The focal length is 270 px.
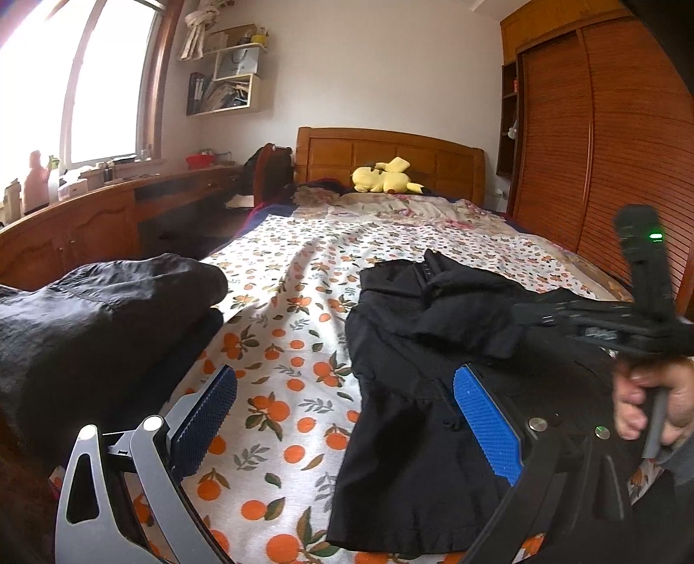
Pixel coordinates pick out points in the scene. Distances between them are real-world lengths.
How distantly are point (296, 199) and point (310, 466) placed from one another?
1532 millimetres

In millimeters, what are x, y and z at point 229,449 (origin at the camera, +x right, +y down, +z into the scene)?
(-110, 150, 205)

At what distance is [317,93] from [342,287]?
1939 millimetres

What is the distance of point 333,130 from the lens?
178.9cm

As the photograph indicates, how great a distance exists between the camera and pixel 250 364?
33.4cm

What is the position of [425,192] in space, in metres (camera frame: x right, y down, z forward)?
(0.538, -0.667, 1.648)

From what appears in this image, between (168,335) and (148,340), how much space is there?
0.119ft

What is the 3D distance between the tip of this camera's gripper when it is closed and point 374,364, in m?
0.23

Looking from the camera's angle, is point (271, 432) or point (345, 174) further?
point (345, 174)

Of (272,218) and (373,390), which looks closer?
(373,390)

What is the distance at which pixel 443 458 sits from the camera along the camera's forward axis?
0.20 meters

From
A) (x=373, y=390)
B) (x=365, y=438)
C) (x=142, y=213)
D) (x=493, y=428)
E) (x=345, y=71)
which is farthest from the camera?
(x=345, y=71)

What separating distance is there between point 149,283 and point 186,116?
2123mm

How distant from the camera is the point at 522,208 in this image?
1502mm

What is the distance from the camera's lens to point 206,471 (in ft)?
0.57

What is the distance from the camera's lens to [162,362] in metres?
0.25

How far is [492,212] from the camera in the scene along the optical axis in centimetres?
167.5

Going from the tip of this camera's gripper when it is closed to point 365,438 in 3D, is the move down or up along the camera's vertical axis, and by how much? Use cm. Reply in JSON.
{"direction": "down", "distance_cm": 9.3}

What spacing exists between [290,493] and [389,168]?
1.93m

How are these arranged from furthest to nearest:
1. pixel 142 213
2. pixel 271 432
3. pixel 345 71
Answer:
pixel 345 71 → pixel 142 213 → pixel 271 432

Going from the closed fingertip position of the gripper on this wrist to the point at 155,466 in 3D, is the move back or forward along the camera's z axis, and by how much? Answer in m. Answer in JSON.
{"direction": "back", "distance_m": 0.085}

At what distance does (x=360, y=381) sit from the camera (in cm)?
30.4

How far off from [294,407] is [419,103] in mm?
2267

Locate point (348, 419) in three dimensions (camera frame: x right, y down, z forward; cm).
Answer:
(0.3, 13.6, 26.3)

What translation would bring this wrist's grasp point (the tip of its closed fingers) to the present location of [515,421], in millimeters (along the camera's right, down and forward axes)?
(54, 6, -66)

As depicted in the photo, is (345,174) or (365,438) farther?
(345,174)

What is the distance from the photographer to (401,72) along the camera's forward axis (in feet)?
5.17
